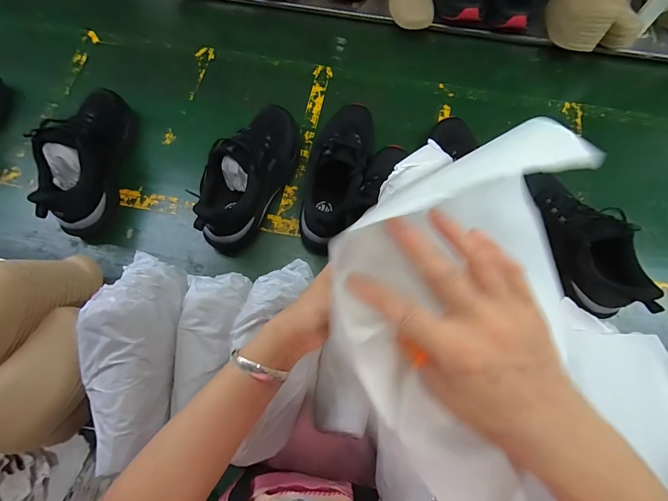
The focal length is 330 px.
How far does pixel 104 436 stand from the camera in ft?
1.256

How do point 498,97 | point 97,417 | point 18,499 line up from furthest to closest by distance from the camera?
point 498,97 > point 18,499 > point 97,417

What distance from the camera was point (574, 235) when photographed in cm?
54.2

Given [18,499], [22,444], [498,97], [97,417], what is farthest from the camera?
[498,97]

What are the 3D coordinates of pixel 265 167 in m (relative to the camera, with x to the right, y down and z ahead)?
(-0.127, -0.153, 0.601)

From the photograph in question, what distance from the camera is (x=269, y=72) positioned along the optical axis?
78.5 cm

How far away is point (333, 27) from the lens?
83.7 centimetres

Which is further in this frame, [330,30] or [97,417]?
[330,30]

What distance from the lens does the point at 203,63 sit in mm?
779

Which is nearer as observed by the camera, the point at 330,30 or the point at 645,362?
the point at 645,362

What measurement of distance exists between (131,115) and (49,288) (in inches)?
16.50

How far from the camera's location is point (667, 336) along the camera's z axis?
1.927 feet

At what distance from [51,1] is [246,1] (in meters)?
0.518

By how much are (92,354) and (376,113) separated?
2.305 ft

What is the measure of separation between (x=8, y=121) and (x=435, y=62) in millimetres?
1023

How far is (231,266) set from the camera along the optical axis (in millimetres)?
653

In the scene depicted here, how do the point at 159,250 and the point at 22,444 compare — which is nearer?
the point at 22,444

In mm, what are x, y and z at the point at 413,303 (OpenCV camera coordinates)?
(51, 34, 208)

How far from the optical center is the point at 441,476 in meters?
0.228

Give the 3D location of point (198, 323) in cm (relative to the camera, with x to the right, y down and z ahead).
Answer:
(-19.6, 10.6, 47.2)

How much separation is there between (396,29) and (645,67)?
2.173ft

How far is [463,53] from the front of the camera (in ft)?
2.729

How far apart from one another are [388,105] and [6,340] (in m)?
0.817
